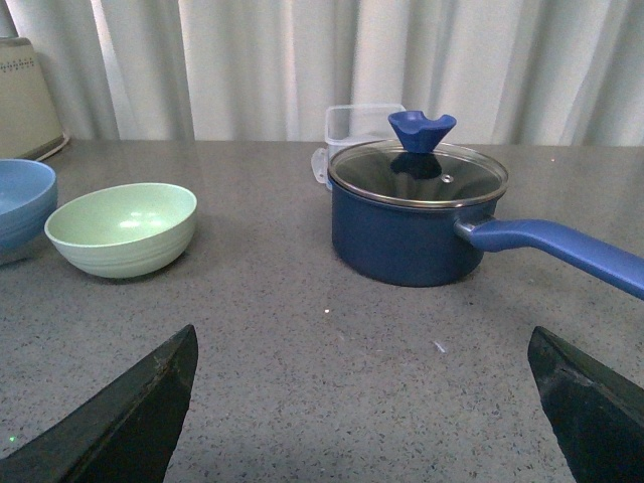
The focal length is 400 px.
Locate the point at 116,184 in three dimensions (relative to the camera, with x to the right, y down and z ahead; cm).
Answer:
(-31.2, -9.3, 60.2)

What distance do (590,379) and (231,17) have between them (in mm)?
775

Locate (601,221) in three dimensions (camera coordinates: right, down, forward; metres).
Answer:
(0.348, -0.031, 0.495)

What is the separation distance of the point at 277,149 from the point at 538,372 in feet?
2.275

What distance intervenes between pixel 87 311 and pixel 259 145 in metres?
0.496

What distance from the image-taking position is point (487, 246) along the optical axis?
0.313 m

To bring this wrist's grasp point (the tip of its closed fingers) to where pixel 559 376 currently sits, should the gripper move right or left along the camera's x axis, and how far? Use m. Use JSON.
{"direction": "right", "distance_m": 0.045}

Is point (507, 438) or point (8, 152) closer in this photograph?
point (507, 438)

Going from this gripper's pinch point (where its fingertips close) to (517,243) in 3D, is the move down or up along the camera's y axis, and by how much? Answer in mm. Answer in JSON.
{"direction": "up", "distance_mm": 25}

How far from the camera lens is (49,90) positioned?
74.4 cm

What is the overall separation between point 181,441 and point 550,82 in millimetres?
819

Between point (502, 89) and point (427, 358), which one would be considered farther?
point (502, 89)

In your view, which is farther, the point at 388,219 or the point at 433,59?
the point at 433,59

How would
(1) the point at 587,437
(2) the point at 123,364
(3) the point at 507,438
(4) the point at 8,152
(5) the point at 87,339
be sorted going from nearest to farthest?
(1) the point at 587,437 → (3) the point at 507,438 → (2) the point at 123,364 → (5) the point at 87,339 → (4) the point at 8,152

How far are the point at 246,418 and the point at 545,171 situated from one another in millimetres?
611

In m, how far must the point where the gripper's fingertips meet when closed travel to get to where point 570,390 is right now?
0.048

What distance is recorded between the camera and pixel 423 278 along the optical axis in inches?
14.53

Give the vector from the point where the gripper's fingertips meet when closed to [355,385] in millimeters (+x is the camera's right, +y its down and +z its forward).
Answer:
(15, 75, 178)

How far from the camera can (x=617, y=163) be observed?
677 millimetres

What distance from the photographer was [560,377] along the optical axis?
0.286 feet

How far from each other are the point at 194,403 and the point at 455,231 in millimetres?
241

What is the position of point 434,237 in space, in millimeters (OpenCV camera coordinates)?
(96, -7, 343)

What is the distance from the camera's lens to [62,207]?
389 mm

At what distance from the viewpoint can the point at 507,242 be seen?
0.296 meters

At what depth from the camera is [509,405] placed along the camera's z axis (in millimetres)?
265

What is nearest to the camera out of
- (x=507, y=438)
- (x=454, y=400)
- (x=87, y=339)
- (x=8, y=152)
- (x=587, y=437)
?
(x=587, y=437)

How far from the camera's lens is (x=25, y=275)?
1.291 feet
